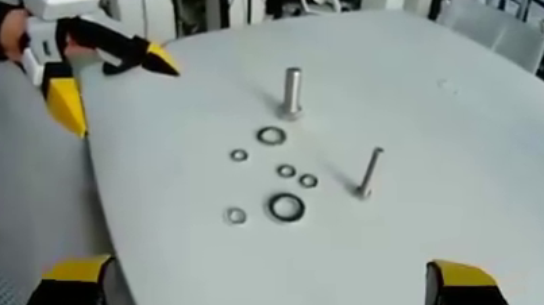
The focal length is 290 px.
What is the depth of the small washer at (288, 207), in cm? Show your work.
Actual size ≈ 3.5 cm
Endpoints: (267, 207), (305, 207)
Apparent size = 305 - 267 = 38 px
Distance = focal length * actual size / apparent size = 290 * 3.5 / 38 = 26.7 cm
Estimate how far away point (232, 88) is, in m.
0.425
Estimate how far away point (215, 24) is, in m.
2.408
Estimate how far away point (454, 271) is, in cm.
7.6
